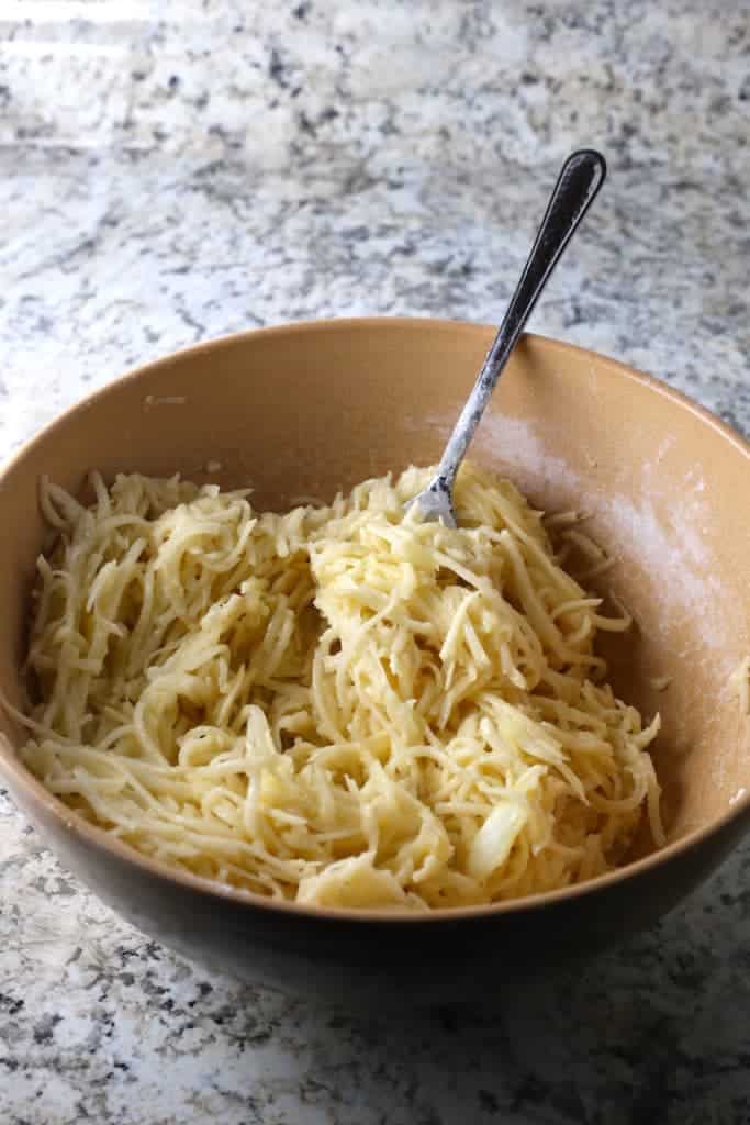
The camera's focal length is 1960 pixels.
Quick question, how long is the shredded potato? Approximately 19.0 cm.
